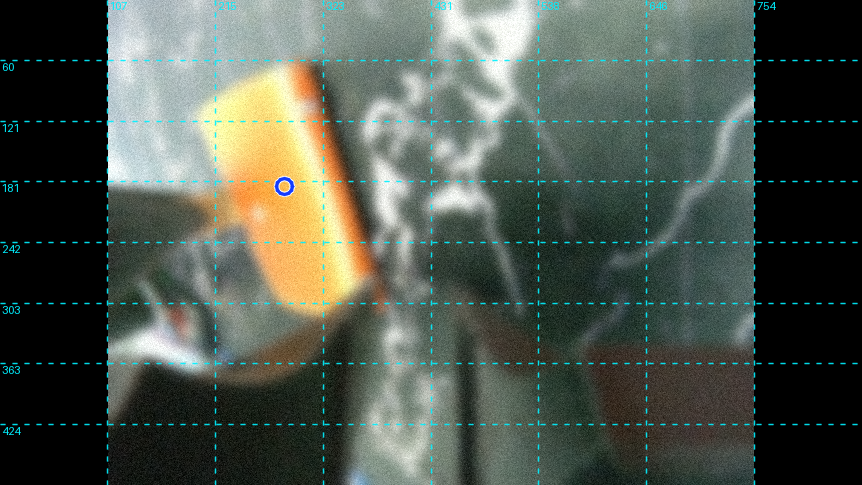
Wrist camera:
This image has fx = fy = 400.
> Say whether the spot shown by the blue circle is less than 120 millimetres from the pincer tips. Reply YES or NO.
YES
